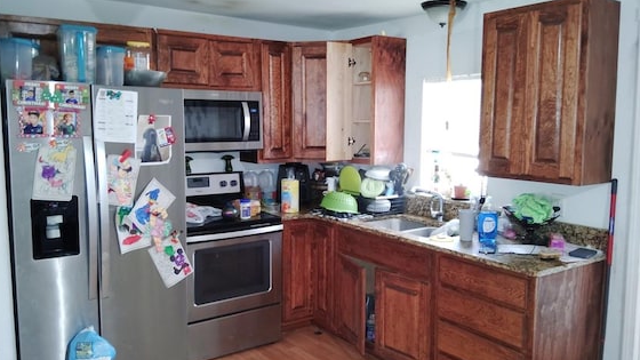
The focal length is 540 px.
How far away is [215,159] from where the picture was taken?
3914 mm

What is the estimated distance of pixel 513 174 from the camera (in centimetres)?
281

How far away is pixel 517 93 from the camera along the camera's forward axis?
2.75 m

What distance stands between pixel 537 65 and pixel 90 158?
227 cm

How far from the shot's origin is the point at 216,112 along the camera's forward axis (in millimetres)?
3472

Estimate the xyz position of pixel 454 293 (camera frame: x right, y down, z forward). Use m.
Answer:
(0.70, 0.59, 2.78)

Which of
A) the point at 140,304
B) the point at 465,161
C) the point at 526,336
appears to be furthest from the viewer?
the point at 465,161

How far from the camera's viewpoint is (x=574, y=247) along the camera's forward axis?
281 centimetres

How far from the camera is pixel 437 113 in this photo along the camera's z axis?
3722 millimetres

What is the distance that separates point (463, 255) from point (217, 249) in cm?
148

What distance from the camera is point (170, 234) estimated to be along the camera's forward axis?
3051 millimetres

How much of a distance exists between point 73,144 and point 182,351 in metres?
1.37

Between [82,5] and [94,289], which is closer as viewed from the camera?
[94,289]

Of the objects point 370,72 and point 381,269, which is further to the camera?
point 370,72

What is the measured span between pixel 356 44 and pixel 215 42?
3.22 feet

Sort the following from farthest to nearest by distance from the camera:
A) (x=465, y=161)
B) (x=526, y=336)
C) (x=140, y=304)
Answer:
(x=465, y=161), (x=140, y=304), (x=526, y=336)

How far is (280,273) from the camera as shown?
3.59 meters

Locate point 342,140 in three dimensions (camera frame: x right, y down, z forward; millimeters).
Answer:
(162, -291, 3905)

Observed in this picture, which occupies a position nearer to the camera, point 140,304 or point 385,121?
point 140,304

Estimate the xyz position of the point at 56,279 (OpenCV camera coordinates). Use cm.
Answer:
(-133, 50, 269)

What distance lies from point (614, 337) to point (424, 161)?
62.7 inches

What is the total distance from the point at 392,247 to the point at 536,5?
149cm

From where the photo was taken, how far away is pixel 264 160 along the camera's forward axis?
3.83 metres
